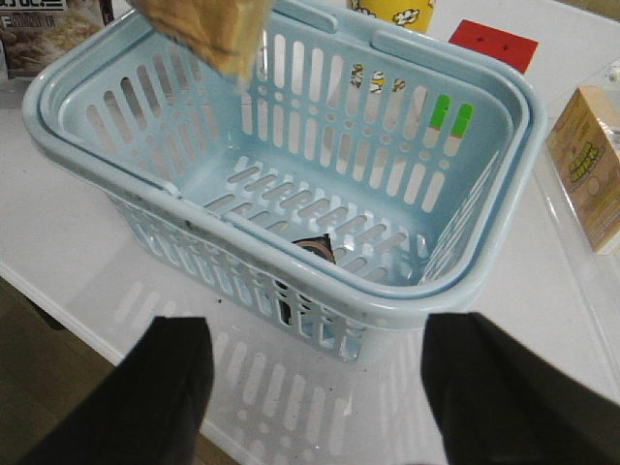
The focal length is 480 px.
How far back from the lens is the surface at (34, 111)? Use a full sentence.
The surface at (34, 111) sits 30.6 cm from the camera.

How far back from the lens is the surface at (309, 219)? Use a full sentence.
The surface at (309, 219) sits 48.3 cm from the camera.

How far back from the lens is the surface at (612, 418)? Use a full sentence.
The surface at (612, 418) sits 7.1 cm from the camera.

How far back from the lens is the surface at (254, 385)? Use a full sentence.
The surface at (254, 385) sits 39.4 cm from the camera.

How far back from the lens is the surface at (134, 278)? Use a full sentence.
The surface at (134, 278) sits 44.7 cm from the camera.

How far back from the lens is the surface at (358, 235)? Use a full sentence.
The surface at (358, 235) sits 47.3 cm from the camera.

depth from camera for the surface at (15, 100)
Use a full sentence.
The range from the camera to the surface at (15, 100) is 58.1 cm.

